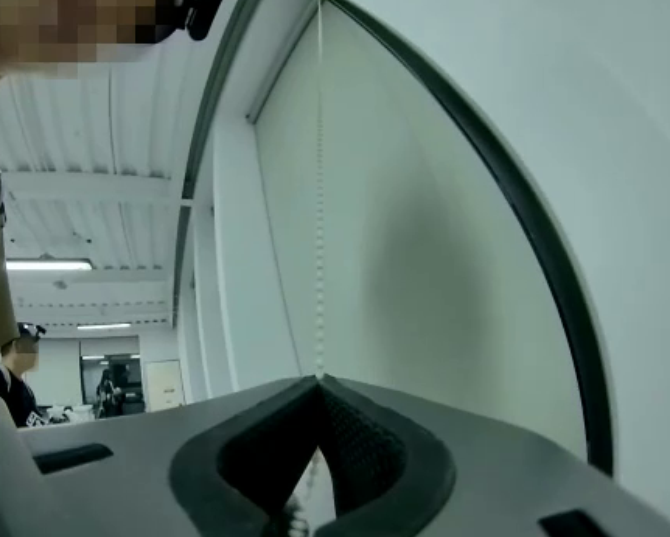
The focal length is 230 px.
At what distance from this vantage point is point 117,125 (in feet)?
3.497

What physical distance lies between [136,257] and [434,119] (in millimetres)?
3572

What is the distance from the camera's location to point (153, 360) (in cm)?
466.6

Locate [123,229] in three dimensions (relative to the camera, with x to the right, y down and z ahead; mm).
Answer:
(-2321, -420, 1995)

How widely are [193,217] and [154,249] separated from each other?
1.343 meters

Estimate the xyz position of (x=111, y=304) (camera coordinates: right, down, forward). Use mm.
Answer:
(-4422, 748, 3489)

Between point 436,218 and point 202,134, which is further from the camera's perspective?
point 202,134

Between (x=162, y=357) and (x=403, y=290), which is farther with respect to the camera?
(x=162, y=357)

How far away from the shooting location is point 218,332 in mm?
1442

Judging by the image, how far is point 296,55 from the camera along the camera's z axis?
0.836m

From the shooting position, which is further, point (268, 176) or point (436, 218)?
point (268, 176)

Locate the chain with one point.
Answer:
[319,178]

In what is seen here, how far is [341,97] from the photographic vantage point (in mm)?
625

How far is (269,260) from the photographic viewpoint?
879 mm

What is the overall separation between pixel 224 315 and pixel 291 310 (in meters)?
0.234

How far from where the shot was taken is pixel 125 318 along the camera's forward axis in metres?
3.984

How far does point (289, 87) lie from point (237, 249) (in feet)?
2.473

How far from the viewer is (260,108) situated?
1.089m
